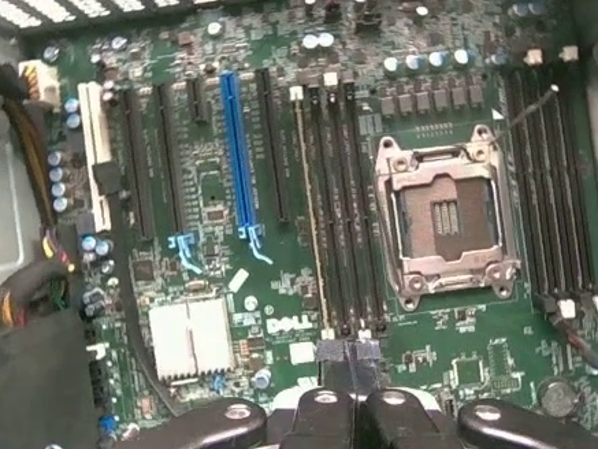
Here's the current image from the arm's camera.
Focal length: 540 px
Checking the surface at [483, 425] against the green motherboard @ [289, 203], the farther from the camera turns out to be the green motherboard @ [289, 203].
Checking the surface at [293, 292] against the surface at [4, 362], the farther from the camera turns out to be the surface at [293, 292].
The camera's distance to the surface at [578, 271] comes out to 0.313 meters.
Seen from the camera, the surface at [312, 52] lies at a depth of 0.316 meters.
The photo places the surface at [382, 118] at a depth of 0.316 meters.
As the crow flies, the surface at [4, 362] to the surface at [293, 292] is 0.152 meters.
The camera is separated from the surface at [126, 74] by 0.322 meters.
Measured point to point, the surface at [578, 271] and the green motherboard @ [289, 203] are 0.175 meters apart.
